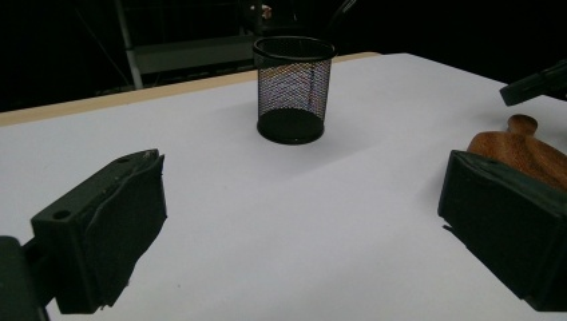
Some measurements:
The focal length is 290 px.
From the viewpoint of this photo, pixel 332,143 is 13 inches away.
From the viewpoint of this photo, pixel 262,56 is 11 inches away.
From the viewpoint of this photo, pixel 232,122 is 15 inches away.
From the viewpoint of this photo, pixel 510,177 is 3 inches away.
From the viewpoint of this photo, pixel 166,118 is 15 inches away.
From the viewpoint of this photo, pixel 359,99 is 17 inches away.
